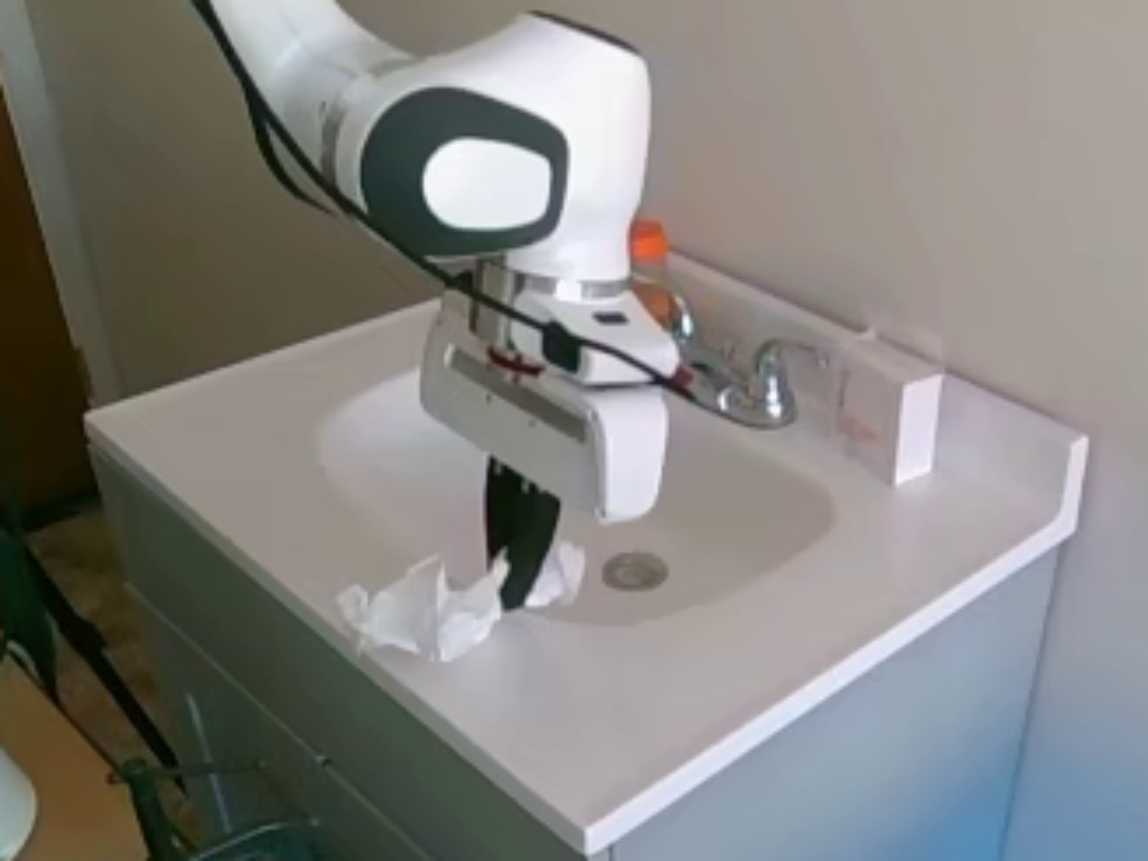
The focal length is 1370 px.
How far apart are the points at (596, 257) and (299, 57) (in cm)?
18.5
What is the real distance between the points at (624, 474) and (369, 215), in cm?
18.8
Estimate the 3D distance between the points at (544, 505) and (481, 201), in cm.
20.4
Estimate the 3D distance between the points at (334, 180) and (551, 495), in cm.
22.0
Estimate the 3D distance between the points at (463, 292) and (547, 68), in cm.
18.8
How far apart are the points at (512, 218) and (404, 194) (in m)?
0.057
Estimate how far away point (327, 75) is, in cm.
70.8
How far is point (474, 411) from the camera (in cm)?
84.0
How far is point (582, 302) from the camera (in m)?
0.764
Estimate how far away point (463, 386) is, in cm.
84.5
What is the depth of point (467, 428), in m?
0.849
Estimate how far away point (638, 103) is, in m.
0.741
